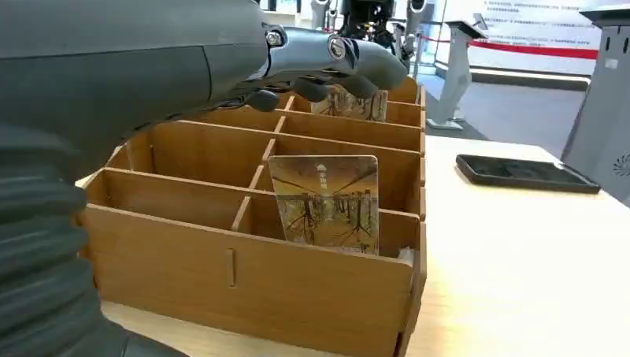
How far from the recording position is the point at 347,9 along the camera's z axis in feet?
6.88

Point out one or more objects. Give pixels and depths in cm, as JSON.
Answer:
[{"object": "brown picture card", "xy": [326, 200], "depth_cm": 17.1}]

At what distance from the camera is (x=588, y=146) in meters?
1.31

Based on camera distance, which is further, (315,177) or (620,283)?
(620,283)

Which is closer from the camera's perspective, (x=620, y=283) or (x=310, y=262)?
(x=310, y=262)

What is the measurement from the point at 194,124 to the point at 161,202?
0.06 meters

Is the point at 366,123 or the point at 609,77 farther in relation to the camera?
the point at 609,77

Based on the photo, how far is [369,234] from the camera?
17.9 centimetres

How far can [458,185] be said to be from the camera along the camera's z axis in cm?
41.4

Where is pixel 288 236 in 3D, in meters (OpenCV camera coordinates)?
(-0.015, 0.032, 0.191)

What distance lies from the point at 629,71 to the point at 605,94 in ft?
0.42

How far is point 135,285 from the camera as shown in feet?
0.67

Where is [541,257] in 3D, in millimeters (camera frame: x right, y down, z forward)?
(194, 68, 292)

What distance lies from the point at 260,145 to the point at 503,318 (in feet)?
0.64

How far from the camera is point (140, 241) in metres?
0.19

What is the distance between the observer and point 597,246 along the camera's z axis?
315 mm

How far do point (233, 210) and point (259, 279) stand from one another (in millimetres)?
43

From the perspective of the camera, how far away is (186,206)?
20.4 centimetres
